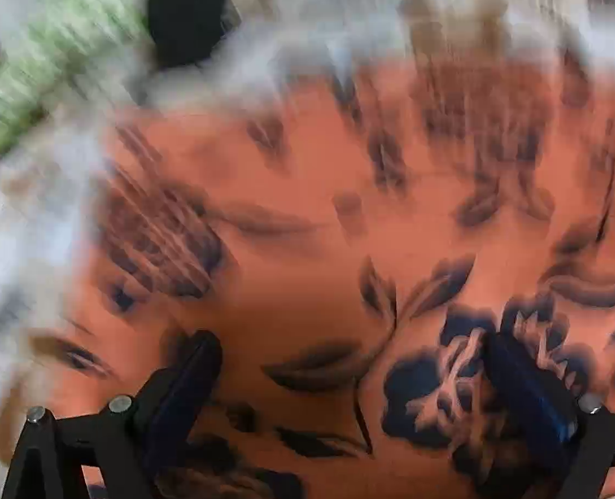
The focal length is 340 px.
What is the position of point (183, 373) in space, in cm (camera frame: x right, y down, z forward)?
(-3.7, 3.6, 8.8)

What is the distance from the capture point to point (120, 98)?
1.087 feet

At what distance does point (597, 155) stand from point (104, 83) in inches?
20.88

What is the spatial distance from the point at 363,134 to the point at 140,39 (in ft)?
1.387

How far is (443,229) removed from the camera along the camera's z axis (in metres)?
0.115

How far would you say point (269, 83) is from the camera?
25.8 cm

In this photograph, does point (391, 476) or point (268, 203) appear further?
point (268, 203)

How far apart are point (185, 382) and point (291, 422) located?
3.4 centimetres

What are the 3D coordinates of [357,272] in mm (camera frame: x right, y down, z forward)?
(17, 8, 114)

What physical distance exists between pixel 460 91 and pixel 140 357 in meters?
0.200

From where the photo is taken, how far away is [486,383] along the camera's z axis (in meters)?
0.084

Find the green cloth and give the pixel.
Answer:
(62, 45)

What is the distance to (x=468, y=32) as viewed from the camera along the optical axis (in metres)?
0.249

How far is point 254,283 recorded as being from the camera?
12.2 centimetres

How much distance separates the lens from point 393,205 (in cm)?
12.6

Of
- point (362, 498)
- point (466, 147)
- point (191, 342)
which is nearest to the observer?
point (362, 498)

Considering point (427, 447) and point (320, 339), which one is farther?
point (320, 339)

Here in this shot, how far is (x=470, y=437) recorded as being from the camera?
0.076m
